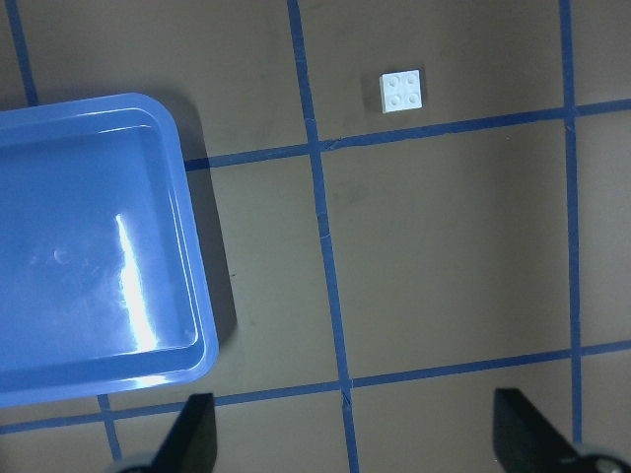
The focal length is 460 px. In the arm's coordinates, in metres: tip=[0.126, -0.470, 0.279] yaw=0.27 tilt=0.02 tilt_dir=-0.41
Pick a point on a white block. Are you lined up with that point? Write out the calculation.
White block: pixel (399, 86)
Going straight down, the gripper lands at: (326, 260)
Error right in the image ≈ 0.066 m
Error up in the image ≈ 0.155 m
Image right, in the arm's axes = (cos(yaw), sin(yaw)) = (cos(0.27), sin(0.27)) = (0.964, 0.267)
Image up, in the arm's axes = (-sin(yaw), cos(yaw)) = (-0.267, 0.964)
Move = error right * image right + error up * image up = 0.066 * (0.964, 0.267) + 0.155 * (-0.267, 0.964) = (0.022, 0.167) m
New position = tip + move = (0.126, -0.470) + (0.022, 0.167) = (0.148, -0.303) m
Distance to move = sqrt(0.022^2 + 0.167^2) = 0.168 m
Lined up (within 0.02 m)? 0.168 >= 0.02, so no
